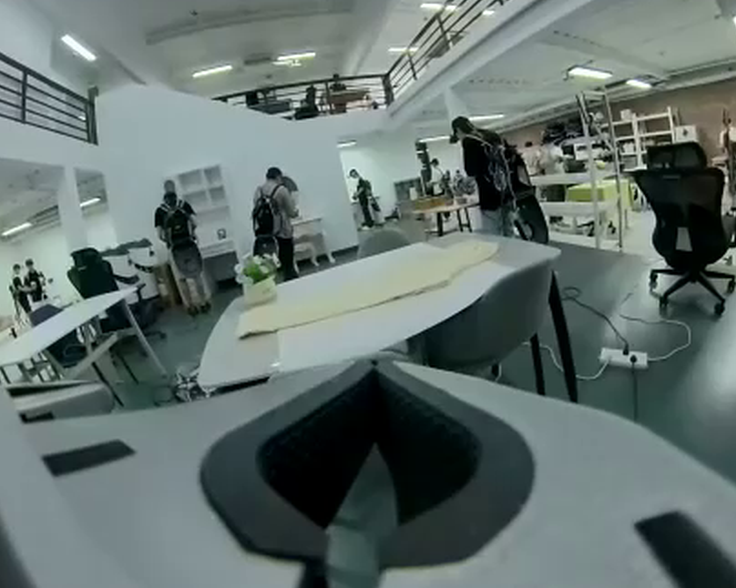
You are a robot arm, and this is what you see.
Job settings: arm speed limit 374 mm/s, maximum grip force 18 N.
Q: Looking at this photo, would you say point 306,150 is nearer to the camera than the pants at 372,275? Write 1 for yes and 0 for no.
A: 0
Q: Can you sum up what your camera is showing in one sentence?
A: A large, bright indoor workspace with tables, chairs and several people standing around, seen past a pale gripper body with a dark opening in the foreground.
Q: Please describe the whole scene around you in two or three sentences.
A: I'm in a large white-walled room with a railed upper level and ceiling lights. A pale table with a long yellowish sheet and a small potted plant stands in front of me, with chairs around the room. Several people, some wearing backpacks, are standing at work areas further back.
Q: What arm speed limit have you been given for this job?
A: 374 mm/s
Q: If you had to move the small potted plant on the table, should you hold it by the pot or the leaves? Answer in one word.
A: Pot
